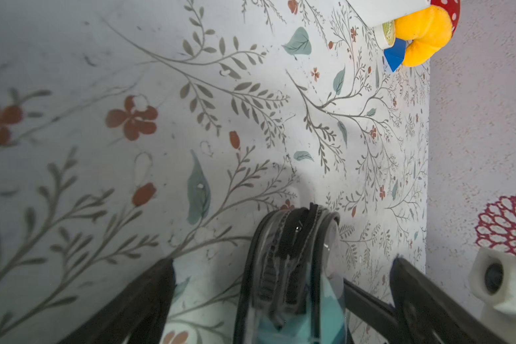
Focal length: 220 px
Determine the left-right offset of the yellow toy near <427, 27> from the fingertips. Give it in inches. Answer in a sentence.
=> To line the gripper up with the yellow toy near <427, 27>, it needs to move 7.3 inches right.
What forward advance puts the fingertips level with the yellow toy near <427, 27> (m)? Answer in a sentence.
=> For the fingertips to be even with the yellow toy near <427, 27>, the arm must advance 0.264 meters.
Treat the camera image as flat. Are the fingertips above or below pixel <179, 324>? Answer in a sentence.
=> The fingertips appear above pixel <179, 324> in the camera image.
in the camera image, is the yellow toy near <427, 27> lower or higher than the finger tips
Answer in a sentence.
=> The yellow toy near <427, 27> is higher in the camera image.
